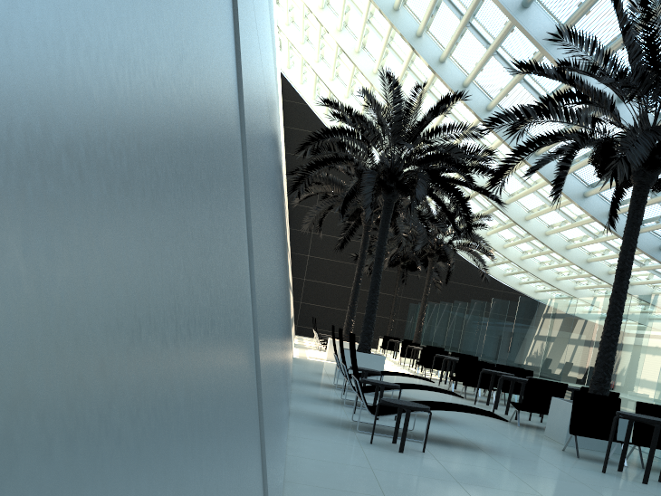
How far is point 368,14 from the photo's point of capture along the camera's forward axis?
2680 cm

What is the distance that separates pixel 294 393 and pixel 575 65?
7.08 m

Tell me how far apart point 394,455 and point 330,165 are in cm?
1143

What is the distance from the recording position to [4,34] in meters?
0.60

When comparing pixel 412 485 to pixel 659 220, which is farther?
pixel 659 220

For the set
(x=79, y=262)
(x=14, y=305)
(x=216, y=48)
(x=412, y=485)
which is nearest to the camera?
(x=14, y=305)

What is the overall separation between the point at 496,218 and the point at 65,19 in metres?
33.5

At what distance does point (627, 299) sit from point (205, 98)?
13923 millimetres

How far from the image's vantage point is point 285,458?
6.82m

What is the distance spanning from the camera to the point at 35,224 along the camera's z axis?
2.03 ft

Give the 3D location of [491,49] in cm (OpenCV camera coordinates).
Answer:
(400, -480, 2109)

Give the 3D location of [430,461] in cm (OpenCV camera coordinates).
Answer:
(105, 220, 800)

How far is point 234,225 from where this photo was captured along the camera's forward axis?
107 inches

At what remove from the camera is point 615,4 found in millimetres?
11845

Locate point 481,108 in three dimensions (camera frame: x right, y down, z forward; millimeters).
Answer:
(4395, -3950, 24340)

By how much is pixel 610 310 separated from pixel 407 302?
1197 inches

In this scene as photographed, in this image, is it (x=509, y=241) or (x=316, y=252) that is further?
(x=316, y=252)

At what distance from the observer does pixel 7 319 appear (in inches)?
21.1

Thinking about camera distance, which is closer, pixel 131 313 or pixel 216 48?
pixel 131 313

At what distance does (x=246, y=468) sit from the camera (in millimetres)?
2509

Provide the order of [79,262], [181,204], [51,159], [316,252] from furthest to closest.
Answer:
[316,252], [181,204], [79,262], [51,159]

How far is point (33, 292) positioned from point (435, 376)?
2477 centimetres

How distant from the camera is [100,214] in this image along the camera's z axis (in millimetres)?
835
